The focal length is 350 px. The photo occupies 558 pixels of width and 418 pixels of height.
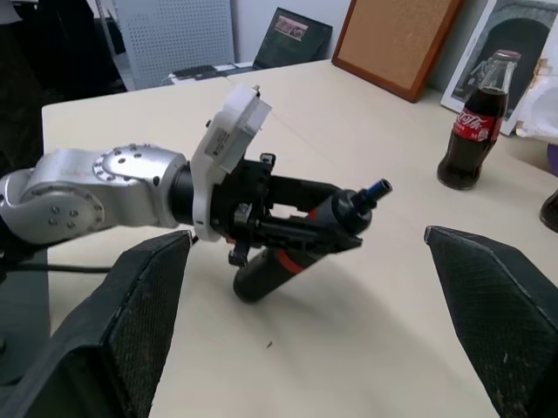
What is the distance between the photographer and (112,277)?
0.229ft

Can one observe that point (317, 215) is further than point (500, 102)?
No

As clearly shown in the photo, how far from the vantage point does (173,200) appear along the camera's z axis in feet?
0.794

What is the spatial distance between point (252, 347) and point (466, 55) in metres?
0.649

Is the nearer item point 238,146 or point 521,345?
point 521,345

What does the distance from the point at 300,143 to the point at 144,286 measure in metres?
0.495

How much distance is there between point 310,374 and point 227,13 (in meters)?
1.279

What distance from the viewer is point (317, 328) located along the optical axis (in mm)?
305

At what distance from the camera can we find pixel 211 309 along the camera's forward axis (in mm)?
314

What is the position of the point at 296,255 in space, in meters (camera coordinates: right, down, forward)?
(0.016, 0.034, 0.244)

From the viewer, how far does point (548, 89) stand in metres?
0.488

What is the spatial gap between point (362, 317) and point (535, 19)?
1.903 ft

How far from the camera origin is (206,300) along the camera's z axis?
321 mm

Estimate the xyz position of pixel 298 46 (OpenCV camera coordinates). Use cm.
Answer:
(7.0, -45.6, 96.2)

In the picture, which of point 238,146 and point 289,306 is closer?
point 238,146

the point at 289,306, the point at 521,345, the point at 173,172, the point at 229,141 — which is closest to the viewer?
the point at 521,345

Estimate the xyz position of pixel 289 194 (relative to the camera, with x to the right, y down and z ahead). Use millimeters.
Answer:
(12, -10, 265)

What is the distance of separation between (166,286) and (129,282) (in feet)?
0.052

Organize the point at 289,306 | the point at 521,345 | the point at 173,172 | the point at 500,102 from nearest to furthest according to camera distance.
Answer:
the point at 521,345
the point at 173,172
the point at 289,306
the point at 500,102

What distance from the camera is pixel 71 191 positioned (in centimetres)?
22.9

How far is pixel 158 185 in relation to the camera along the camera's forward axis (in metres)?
0.234

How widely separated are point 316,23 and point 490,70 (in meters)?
0.635

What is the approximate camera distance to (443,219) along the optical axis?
435 millimetres
